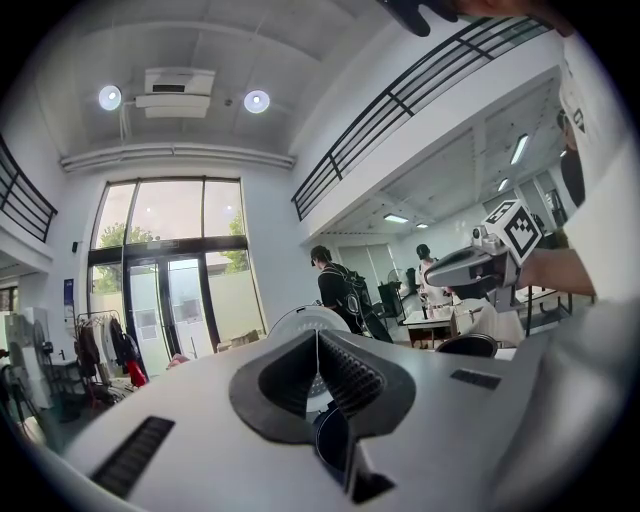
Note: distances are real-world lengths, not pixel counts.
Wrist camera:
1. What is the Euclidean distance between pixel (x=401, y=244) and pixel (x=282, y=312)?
About 563.1 centimeters apart.
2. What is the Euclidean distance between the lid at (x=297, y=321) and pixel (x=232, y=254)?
About 316.2 centimeters apart.
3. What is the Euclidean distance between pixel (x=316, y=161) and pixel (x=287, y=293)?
About 305.2 centimeters apart.
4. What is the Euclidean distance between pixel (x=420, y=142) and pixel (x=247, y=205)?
About 344.0 centimeters apart.
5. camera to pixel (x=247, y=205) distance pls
It's roughly 325.9 centimeters from the lens.
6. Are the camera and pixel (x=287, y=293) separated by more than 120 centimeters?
yep
